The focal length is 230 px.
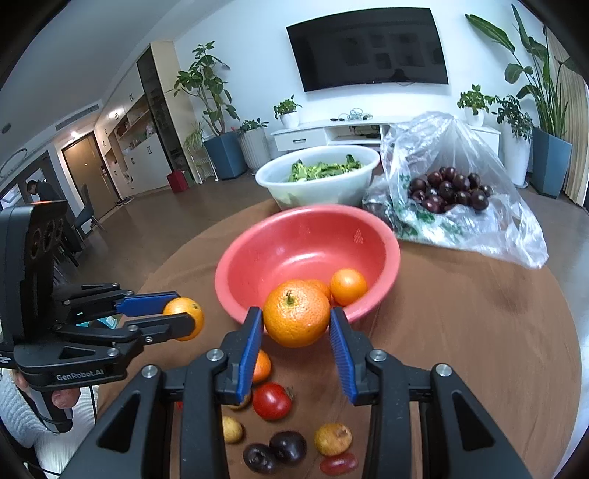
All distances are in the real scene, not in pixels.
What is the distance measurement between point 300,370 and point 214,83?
2.713m

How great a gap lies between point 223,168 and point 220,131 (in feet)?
1.570

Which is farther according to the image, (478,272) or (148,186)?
(148,186)

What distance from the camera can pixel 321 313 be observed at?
0.112 m

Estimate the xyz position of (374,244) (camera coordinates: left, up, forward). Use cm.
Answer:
(-9.0, 1.3, 24.3)

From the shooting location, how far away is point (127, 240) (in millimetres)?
2112

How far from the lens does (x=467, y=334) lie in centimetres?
16.7

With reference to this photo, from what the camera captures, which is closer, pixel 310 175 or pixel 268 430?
pixel 268 430

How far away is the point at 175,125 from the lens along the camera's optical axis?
7.513 feet

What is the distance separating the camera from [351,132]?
6.234ft

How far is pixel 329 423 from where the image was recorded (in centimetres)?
14.7

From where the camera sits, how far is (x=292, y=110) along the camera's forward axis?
1.783 meters

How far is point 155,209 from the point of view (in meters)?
2.610

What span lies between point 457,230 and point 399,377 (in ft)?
0.786

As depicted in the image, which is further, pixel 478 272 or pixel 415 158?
pixel 415 158

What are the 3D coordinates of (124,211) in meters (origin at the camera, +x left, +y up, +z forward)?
(3.207, 0.844, 3.314)

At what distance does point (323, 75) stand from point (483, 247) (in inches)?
85.12

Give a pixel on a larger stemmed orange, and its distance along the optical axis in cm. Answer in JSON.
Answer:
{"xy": [296, 313], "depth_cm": 11.0}
